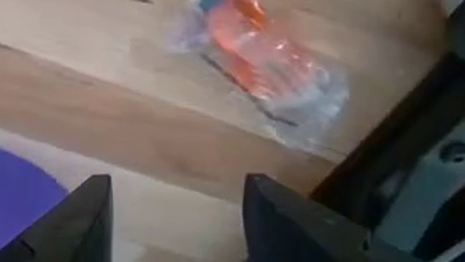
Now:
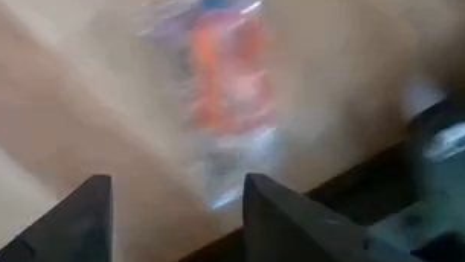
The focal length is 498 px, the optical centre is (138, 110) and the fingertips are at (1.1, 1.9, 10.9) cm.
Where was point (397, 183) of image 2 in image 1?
out of view
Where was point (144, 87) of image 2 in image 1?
[195, 83]
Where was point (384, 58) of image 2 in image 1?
out of view
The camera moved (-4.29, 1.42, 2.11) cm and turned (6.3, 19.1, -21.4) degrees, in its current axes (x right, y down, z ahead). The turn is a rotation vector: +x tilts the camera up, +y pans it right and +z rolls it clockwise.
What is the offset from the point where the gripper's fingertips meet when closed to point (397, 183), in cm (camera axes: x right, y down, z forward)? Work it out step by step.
Match in image 1: out of view, so can't triangulate
Depth by eye ≈ 16.7 cm
Right of the camera = (x − centre x) × depth / focal length = (397 − 138) × 16.7 / 498 = 8.7 cm
Down from the camera = (y − centre y) × depth / focal length = (183 − 110) × 16.7 / 498 = 2.4 cm
Offset = (right, down, depth) − fingertips = (8.7, 2.4, 16.7) − (1.1, 1.9, 10.9) = (7.6, 0.5, 5.8) cm
If I closed now, would that point be between the fingertips? no
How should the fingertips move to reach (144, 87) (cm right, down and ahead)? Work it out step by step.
Match in image 1: (195, 83)
Lens distortion: small
With the camera's turn undone = (195, 83) rotated by (-6.3, -19.1, 21.4) degrees = (26, 129)
Parallax in x = 26 − 144 = -118 px
Pixels from centre = 26 − 138 = -112 px
Depth = (focal length × move right − pixels from centre × move ahead) / parallax = (498 × (-4.29) − (-112) × 2.11) / (-118) = (-2136.42 − (-236.32)) / (-118) = -1900.1 / (-118) = 16.1 cm
Right of the camera = (x − centre x) × depth / focal length = (144 − 138) × 16.1 / 498 = 0.2 cm
Down from the camera = (y − centre y) × depth / focal length = (87 − 110) × 16.1 / 498 = -0.7 cm
Offset = (right, down, depth) − fingertips = (0.2, -0.7, 16.1) − (1.1, 1.9, 10.9) = (-0.9, -2.6, 5.2) cm
If I closed now, would that point be between the fingertips? no
